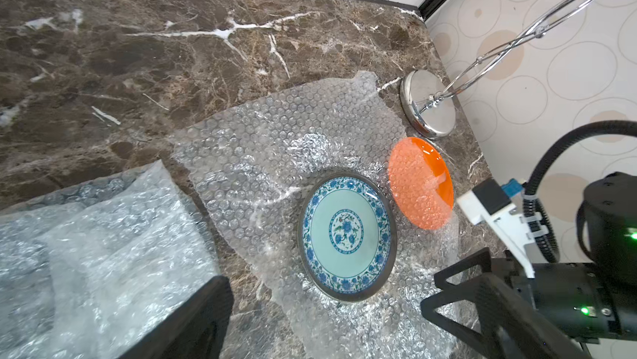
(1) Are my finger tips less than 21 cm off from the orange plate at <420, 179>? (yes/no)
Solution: no
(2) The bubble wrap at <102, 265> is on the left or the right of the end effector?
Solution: The bubble wrap at <102, 265>? left.
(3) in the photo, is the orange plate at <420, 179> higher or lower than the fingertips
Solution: In the photo, the orange plate at <420, 179> appears higher than the fingertips.
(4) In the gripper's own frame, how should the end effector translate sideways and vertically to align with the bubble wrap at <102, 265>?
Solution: It's 7.5 in left and 2.8 in down in the gripper's frame.
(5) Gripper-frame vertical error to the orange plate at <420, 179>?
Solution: Move 5.9 in down.
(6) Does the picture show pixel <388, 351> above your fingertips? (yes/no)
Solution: No.
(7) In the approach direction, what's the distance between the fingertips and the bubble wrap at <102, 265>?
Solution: 2.7 in in the pointing direction.
